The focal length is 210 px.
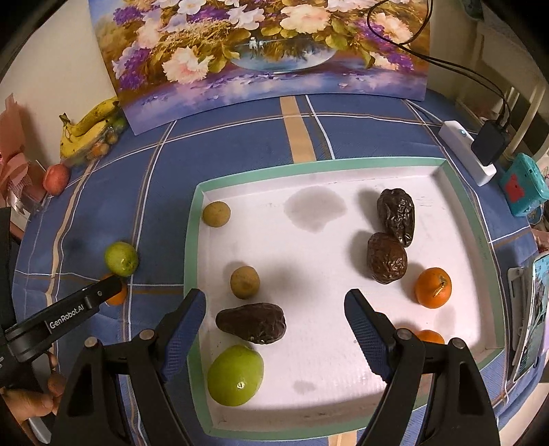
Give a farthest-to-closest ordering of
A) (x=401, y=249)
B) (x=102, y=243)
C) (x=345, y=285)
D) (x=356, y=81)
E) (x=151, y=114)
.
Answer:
1. (x=151, y=114)
2. (x=356, y=81)
3. (x=102, y=243)
4. (x=345, y=285)
5. (x=401, y=249)

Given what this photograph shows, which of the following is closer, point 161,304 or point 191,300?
point 191,300

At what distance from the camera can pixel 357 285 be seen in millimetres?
166

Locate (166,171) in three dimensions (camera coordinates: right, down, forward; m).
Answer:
(-0.145, -0.086, 0.249)

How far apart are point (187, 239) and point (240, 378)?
0.119 m

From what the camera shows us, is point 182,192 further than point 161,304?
Yes

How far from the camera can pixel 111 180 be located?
0.876ft

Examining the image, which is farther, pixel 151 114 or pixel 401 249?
pixel 151 114

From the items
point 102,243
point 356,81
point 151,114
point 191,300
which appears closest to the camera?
point 191,300

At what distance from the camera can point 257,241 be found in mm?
193

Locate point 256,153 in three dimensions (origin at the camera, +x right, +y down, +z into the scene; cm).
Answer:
(-2.0, -9.8, 23.6)

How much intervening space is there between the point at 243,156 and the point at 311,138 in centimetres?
8.6

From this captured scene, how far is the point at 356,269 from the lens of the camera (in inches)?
6.75

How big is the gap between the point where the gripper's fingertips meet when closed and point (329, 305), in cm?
5.9

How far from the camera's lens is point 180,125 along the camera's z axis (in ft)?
0.983

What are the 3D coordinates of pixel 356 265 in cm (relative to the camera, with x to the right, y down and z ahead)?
(7.2, 2.6, 17.3)

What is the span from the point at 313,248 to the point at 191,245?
0.108 m

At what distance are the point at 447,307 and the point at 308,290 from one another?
0.143m

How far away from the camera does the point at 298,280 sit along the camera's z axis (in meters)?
0.173

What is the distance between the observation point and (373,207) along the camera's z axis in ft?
0.635

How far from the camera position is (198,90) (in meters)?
0.275

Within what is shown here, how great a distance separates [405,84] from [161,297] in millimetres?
498

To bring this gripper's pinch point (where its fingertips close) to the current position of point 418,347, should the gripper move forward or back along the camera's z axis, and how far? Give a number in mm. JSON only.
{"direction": "back", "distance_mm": 71}

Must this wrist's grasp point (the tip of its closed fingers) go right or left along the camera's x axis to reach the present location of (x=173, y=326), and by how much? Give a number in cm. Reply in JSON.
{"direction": "left", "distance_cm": 4.3}

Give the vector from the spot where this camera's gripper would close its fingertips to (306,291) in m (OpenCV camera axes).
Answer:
(0.026, 0.010, 0.040)

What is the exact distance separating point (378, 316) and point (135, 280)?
0.749ft

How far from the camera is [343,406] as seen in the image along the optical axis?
0.406ft
